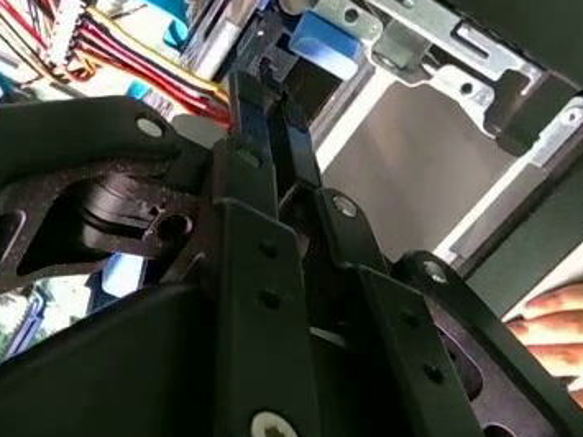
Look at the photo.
The spot at column 84, row 147 sits 3.8 inches from the camera.
Looking through the camera, the spot at column 109, row 216 is about 4.3 inches away.
Between the spot at column 330, row 59 and the spot at column 63, row 112, the one more in the foreground is the spot at column 63, row 112.
In the real scene, the spot at column 84, row 147 and the spot at column 71, row 265 are separated by 1.0 inches, point to point.
Between the spot at column 63, row 112 and the spot at column 66, row 12, the distance is 2.2 inches.
